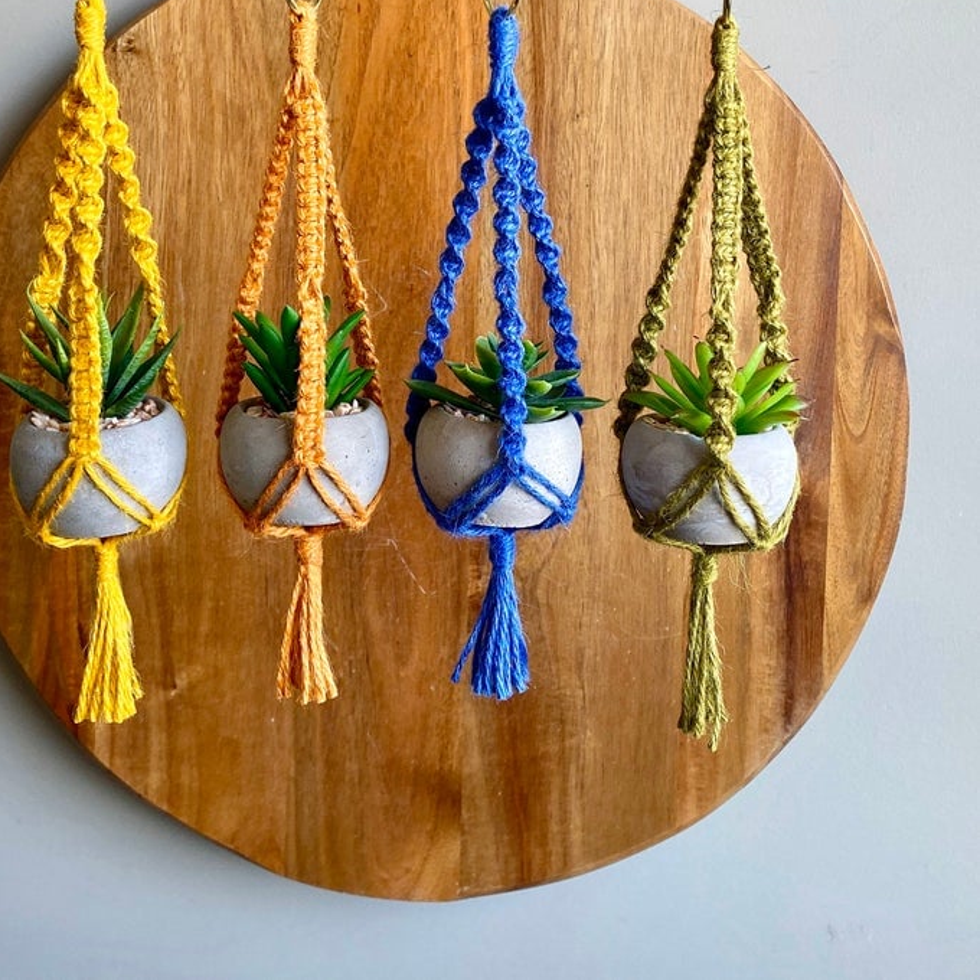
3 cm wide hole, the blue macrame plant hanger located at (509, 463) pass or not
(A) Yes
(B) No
B
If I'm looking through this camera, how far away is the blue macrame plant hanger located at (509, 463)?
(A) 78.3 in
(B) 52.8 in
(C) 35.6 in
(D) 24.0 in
D
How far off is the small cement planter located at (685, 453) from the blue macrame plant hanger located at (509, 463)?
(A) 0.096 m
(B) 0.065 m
B
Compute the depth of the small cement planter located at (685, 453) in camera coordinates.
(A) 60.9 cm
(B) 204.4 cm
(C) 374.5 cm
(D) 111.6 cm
A
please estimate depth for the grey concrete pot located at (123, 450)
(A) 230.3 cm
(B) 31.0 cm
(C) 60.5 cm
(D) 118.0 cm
C
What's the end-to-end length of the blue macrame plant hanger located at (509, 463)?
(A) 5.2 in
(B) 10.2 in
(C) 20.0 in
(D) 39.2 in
B
